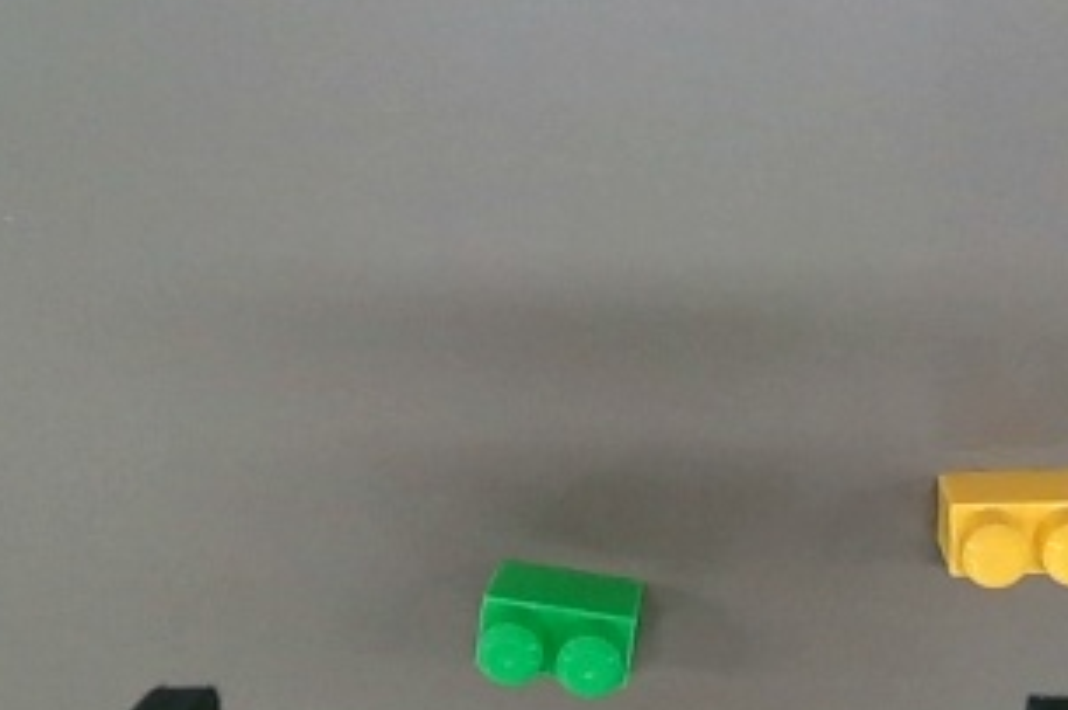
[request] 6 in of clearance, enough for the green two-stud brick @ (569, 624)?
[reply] yep
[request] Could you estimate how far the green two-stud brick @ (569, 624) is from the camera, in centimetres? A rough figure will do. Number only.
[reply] 54
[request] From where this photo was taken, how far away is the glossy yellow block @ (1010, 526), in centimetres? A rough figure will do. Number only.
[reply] 53
